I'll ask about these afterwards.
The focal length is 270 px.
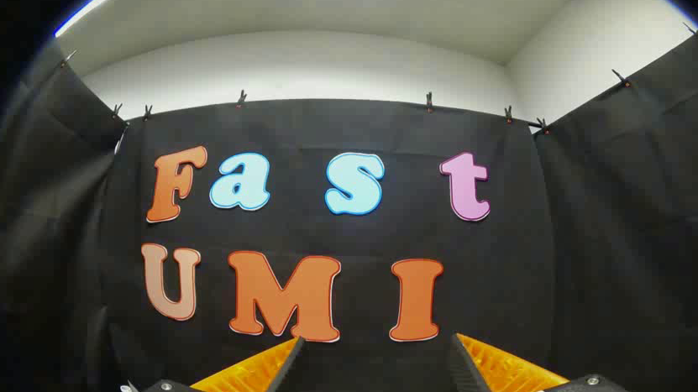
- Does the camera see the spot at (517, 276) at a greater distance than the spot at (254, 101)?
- no
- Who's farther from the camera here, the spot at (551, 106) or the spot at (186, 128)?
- the spot at (551, 106)
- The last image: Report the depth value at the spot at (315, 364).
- 0.644 m
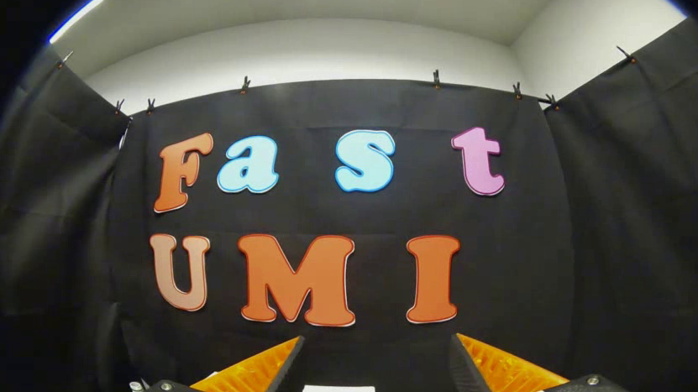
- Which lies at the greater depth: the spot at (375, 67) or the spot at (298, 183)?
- the spot at (375, 67)
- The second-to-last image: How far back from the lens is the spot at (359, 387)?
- 0.609 m
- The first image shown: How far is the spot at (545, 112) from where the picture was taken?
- 1.649 m
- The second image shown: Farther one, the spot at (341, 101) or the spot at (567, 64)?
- the spot at (567, 64)
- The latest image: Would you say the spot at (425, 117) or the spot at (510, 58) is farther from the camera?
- the spot at (510, 58)
